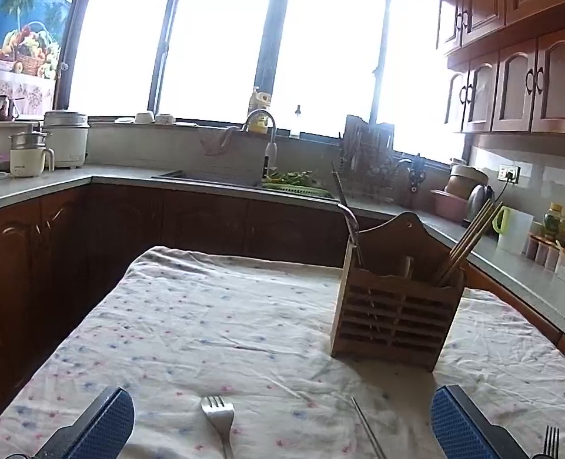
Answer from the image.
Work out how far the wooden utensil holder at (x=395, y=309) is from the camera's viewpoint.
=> about 1.3 ft
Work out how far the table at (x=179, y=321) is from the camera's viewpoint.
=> about 1.5 ft
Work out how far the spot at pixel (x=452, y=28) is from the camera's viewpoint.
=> about 5.1 ft
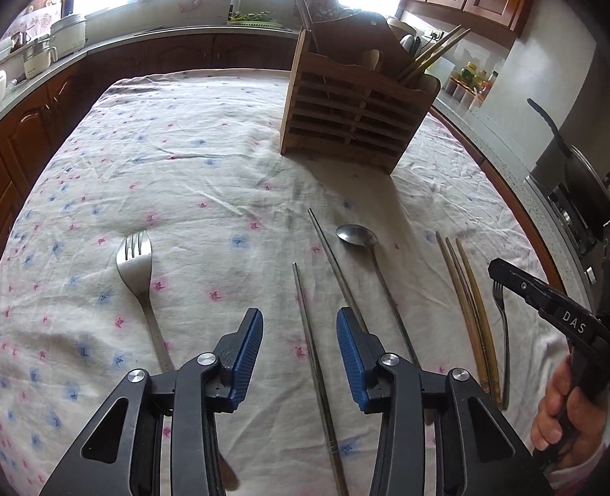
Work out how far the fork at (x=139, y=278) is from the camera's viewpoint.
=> about 0.4 ft
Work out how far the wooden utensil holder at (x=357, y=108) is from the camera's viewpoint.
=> about 0.7 ft
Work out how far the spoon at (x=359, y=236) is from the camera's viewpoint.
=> about 0.7 ft
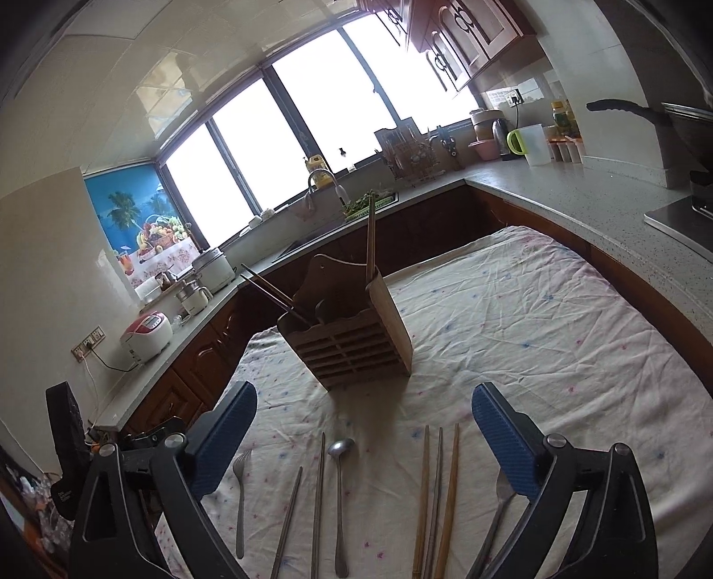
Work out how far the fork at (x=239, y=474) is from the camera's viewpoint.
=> about 1.0 ft
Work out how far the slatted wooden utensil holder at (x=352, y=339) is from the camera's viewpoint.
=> about 1.1 ft
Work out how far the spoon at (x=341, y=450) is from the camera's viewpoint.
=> about 1.0 ft
